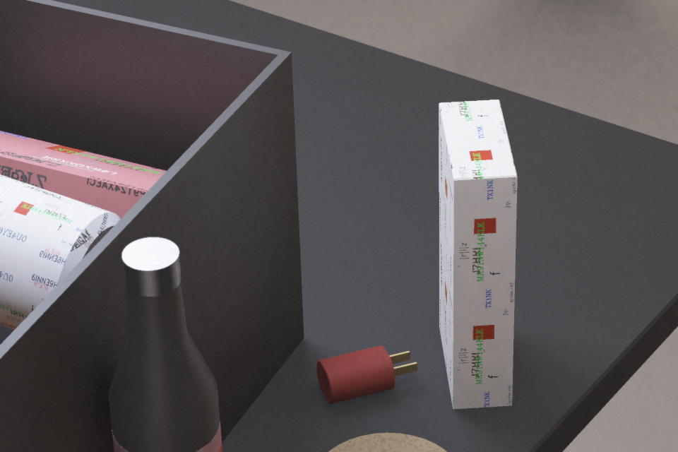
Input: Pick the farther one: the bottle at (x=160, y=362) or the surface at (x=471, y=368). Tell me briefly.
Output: Probably the surface at (x=471, y=368).
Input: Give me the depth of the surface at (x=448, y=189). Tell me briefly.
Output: Estimated at 1.37 m.
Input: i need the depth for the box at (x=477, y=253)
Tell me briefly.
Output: 1.35 m from the camera.
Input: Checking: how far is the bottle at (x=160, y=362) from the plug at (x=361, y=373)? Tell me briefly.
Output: About 0.26 m, straight-line.
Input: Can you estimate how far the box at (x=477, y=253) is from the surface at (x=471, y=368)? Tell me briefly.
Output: Roughly 0.09 m in a straight line.
